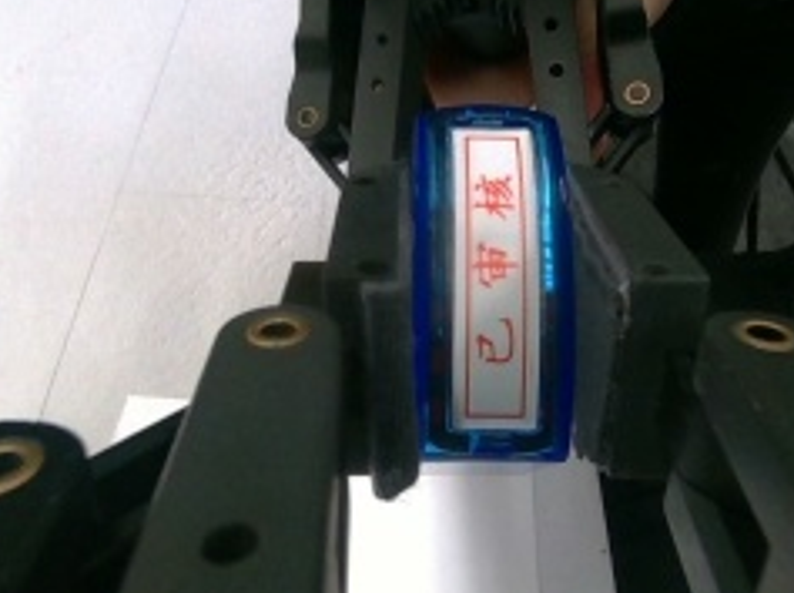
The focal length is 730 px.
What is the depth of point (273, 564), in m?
0.052
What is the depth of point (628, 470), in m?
0.094
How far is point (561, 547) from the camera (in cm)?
24.5
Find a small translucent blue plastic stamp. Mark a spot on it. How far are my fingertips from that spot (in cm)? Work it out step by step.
Where the fingertips would meet: at (464, 263), depth ~ 10.8 cm
Small translucent blue plastic stamp: at (494, 269), depth ~ 10.3 cm
Forward = object depth - fingertip depth = 10.3 - 10.8 = -0.5 cm
Right of the fingertips ~ 0.4 cm
Down from the fingertips ~ 0.1 cm
Distance = sqrt(forward**2 + right**2 + down**2) = sqrt((-0.5)**2 + 0.4**2 + 0.1**2) = 0.6 cm
